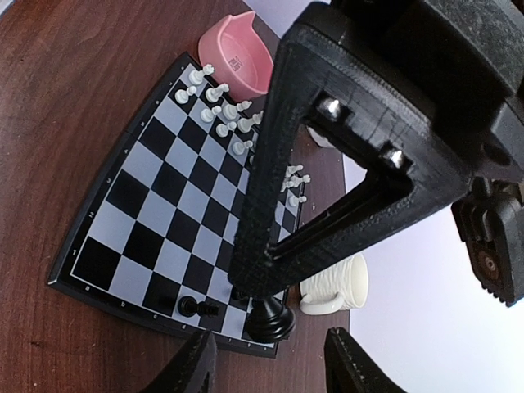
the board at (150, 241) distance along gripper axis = 12.0 cm
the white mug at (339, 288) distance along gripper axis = 22.7 cm
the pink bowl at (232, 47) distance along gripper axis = 37.4 cm
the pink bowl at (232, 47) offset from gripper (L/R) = 5.4 cm left
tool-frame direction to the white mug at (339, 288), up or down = Down
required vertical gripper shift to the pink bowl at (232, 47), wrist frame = 13.9 cm up
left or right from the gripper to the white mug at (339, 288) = Right
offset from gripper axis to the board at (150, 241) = 9.9 cm left / 3.7 cm down
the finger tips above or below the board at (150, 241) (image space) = Below
